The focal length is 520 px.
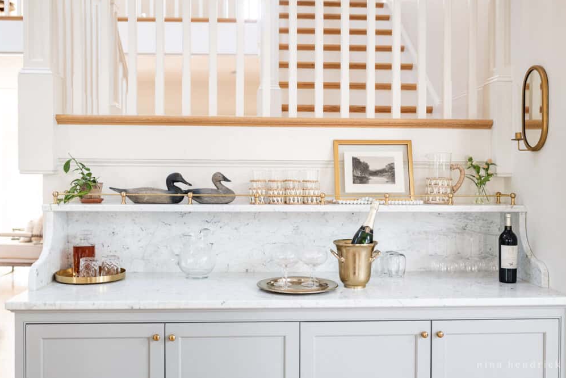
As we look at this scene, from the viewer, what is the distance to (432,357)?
7.42 ft

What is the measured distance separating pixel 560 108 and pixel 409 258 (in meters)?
1.05

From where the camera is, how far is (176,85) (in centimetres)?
678

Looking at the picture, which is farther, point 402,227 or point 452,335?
point 402,227

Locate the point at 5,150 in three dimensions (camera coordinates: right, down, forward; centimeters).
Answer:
(-463, -65, 878)

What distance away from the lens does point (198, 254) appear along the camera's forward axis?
2.59 m

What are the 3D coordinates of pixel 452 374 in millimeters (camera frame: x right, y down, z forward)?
(734, 805, 2274)

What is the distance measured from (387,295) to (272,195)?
738 mm

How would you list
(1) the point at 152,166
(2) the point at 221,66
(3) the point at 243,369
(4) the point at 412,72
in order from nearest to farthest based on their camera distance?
(3) the point at 243,369 → (1) the point at 152,166 → (4) the point at 412,72 → (2) the point at 221,66

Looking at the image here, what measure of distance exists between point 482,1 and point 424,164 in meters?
1.08

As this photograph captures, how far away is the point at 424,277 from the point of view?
271 cm

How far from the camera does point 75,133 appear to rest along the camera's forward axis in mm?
2695

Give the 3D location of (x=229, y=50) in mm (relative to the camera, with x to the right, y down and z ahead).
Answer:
(-520, -1350, 5114)

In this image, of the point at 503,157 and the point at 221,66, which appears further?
the point at 221,66

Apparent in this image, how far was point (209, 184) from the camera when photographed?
9.06ft

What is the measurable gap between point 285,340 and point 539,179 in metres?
1.43

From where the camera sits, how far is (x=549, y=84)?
2.43 meters

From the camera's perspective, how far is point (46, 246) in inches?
97.8

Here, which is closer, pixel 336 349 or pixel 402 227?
pixel 336 349

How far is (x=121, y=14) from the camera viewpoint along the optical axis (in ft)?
18.6

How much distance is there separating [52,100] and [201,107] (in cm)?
503

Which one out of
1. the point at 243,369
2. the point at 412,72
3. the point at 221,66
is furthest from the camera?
the point at 221,66

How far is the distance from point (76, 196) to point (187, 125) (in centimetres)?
65
